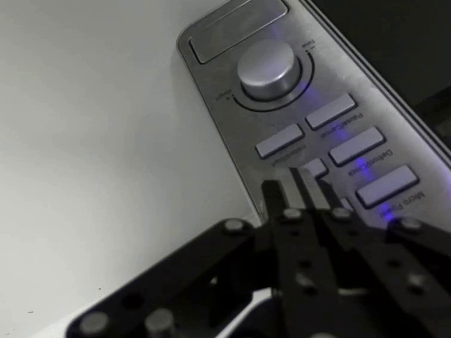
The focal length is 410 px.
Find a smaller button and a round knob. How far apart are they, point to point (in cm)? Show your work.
Smaller button: at (289, 135), depth ≈ 19.1 cm
Round knob: at (268, 63), depth ≈ 20.5 cm
Difference across the image ≈ 3.7 cm
Depth difference = 20.5 - 19.1 = 1.4 cm
Distance = √(difference across the image² + depth difference²) = √(3.7² + 1.4²) = 4.0 cm
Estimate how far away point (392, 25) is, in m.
0.203
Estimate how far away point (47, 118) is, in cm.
29.3
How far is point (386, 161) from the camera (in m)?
0.168
